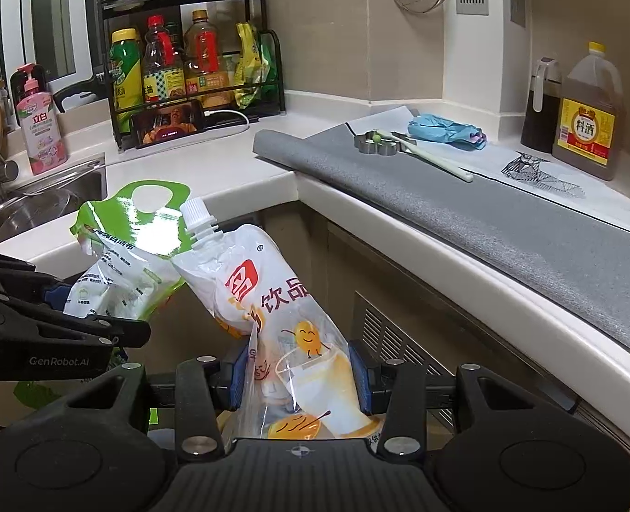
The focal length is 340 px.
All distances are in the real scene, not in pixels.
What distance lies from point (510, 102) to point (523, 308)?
0.597m

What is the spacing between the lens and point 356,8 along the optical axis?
515 mm

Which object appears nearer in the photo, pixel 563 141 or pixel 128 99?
pixel 563 141

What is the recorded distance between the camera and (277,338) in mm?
137

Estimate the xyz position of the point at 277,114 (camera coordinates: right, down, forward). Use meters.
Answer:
(-0.092, -0.357, 0.814)

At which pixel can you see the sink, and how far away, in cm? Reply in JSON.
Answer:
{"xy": [47, 196], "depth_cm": 49.8}

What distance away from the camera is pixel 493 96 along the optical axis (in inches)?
23.14

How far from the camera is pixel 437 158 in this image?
0.429 meters

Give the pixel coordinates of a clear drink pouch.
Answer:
[259,298]

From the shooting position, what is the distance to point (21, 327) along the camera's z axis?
10.5 centimetres

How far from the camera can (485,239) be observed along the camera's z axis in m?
0.247

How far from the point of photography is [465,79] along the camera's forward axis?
2.043 feet

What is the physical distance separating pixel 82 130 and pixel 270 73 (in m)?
0.507

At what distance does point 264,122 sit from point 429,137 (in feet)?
1.237

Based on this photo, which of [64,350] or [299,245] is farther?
[299,245]

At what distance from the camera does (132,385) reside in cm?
7.4

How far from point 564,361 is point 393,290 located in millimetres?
212

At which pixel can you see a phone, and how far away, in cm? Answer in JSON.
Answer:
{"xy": [169, 127], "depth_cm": 66.3}

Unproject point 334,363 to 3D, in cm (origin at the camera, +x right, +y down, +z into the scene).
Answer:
(0.8, 4.1, 12.8)

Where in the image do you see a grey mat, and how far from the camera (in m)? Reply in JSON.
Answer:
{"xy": [489, 224], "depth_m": 0.274}

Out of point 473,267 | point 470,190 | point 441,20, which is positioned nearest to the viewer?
point 473,267

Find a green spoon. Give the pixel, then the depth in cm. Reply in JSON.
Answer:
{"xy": [436, 160], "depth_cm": 42.8}

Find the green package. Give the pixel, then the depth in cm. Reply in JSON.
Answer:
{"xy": [130, 252], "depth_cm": 21.8}
